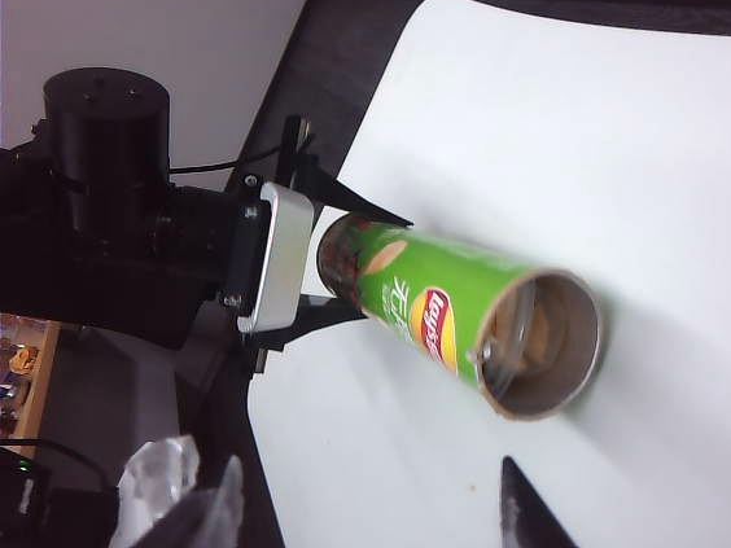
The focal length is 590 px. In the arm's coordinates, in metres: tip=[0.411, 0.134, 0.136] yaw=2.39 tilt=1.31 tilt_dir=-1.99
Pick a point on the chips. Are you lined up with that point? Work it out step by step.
Chips: pixel (538, 338)
Going straight down, the gripper lands: right of the image
Gap right in the image ≈ -0.084 m
Gap up in the image ≈ 0.096 m
Image right, in the arm's axes = (cos(yaw), sin(yaw)) = (cos(2.39), sin(2.39)) = (-0.731, 0.683)
Image up, in the arm's axes = (-sin(yaw), cos(yaw)) = (-0.683, -0.731)
Move = gap right × image right + gap up × image up = -0.084 × (-0.731, 0.683) + 0.096 × (-0.683, -0.731) = (-0.004, -0.128) m
Target = tip + move = (0.411, 0.134) + (-0.004, -0.128) = (0.407, 0.006) m
Length of the move = √((-0.004)² + (-0.128)²) = 0.128 m
Lined up (within 0.02 m)? 0.128 ≥ 0.02, so no
